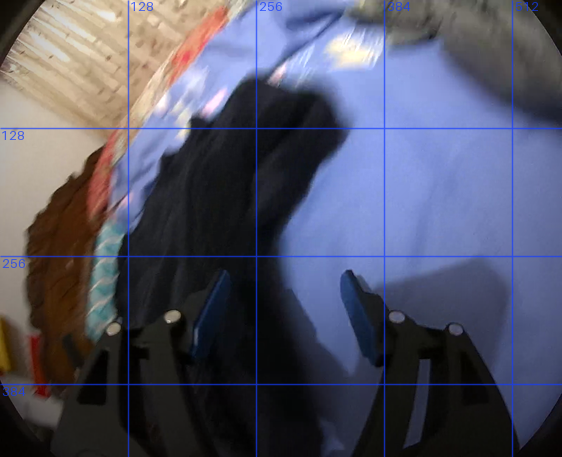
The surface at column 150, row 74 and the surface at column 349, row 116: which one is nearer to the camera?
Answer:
That's the surface at column 349, row 116.
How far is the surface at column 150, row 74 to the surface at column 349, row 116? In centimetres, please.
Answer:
About 142.0 cm apart.
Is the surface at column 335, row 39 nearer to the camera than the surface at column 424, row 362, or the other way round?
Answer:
The nearer one is the surface at column 424, row 362.
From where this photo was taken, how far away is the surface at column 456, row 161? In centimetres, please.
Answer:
Around 10.1 cm.
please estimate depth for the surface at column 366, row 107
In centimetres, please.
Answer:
Maybe 16.8 cm.
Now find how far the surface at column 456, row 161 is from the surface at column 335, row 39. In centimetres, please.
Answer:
Somewhere around 30.5 cm.
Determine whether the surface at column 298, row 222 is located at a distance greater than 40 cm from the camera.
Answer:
No
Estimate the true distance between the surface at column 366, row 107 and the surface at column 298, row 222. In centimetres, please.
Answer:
My estimate is 12.4 cm.
